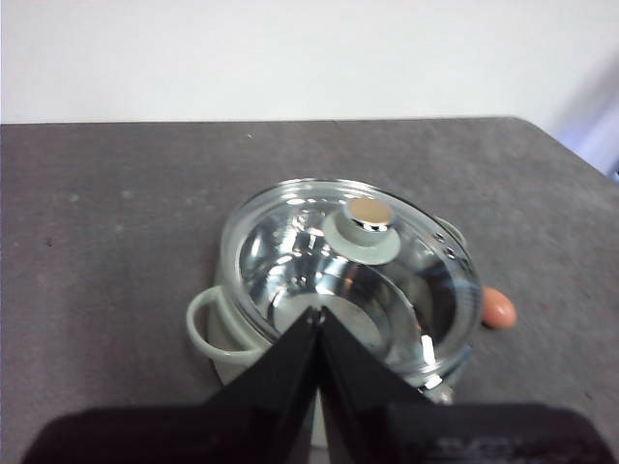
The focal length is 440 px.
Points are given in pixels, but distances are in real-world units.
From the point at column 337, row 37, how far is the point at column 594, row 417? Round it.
0.67 meters.
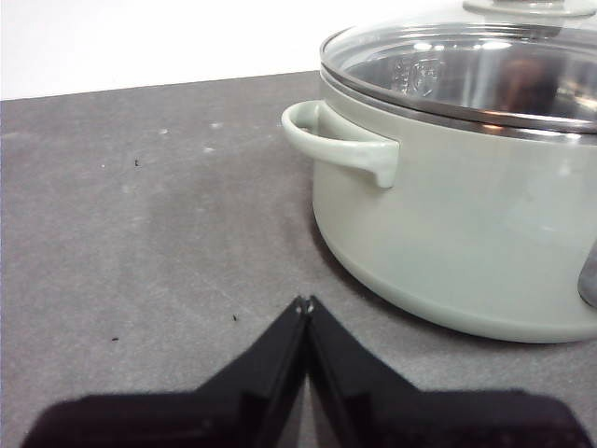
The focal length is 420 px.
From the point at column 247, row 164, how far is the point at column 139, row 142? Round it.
0.14 meters.
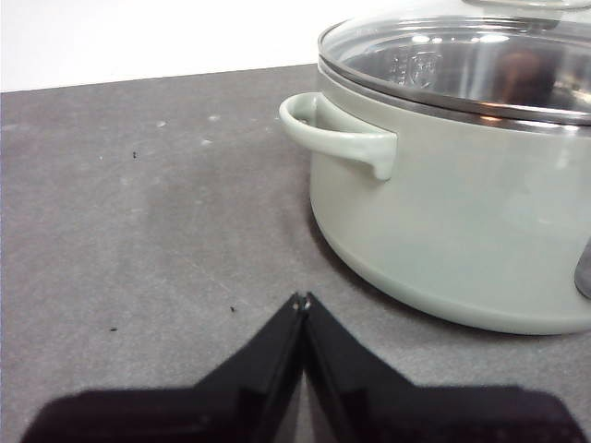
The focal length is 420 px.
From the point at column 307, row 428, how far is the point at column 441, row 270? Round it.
0.10 meters.
